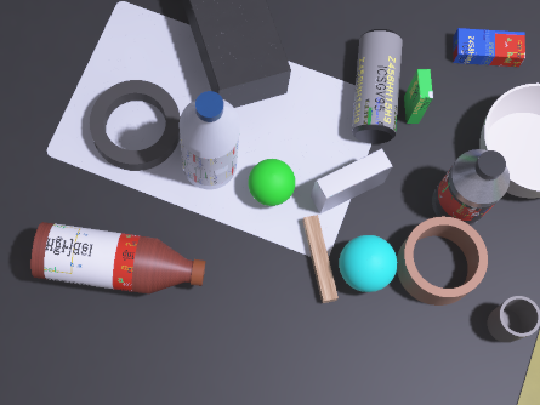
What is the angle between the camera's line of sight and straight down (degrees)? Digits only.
18

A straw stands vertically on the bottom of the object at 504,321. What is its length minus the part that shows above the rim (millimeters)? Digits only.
52

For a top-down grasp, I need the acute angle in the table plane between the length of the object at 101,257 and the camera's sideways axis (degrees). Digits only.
7

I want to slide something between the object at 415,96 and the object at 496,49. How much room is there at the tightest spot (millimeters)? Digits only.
68

